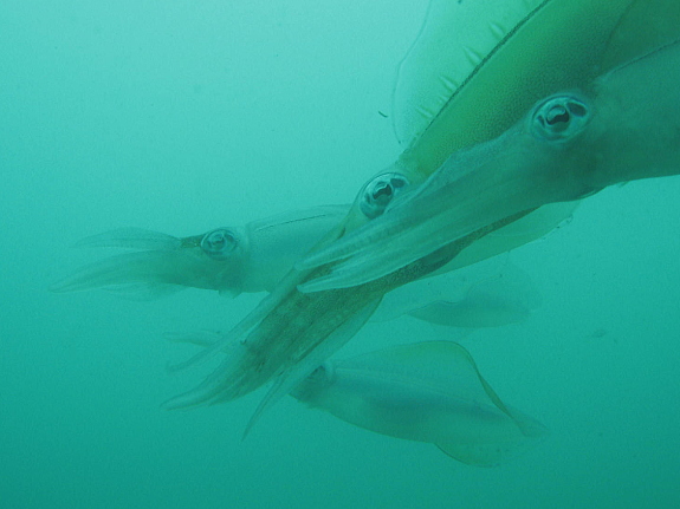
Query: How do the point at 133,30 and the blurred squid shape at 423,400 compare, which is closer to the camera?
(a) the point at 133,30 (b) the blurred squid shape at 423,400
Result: (b) the blurred squid shape at 423,400
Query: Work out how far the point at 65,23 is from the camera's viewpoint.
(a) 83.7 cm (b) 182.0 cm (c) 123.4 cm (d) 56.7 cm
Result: (a) 83.7 cm
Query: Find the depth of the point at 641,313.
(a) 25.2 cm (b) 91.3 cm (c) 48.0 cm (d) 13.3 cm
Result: (b) 91.3 cm
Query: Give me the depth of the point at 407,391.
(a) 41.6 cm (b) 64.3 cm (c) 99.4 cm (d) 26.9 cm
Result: (b) 64.3 cm
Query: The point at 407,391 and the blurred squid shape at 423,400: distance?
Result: 1.8 cm
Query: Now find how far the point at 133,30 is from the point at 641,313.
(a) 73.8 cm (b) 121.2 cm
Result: (a) 73.8 cm
